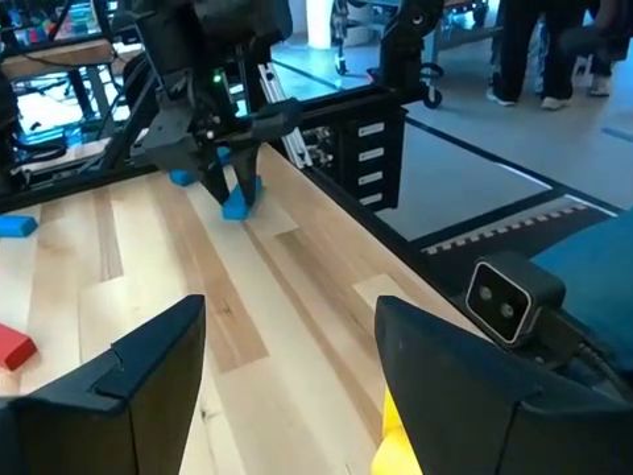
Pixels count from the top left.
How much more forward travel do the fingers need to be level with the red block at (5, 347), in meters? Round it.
0.18

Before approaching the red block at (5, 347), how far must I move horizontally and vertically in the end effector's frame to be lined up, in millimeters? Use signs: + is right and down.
[-201, 132]

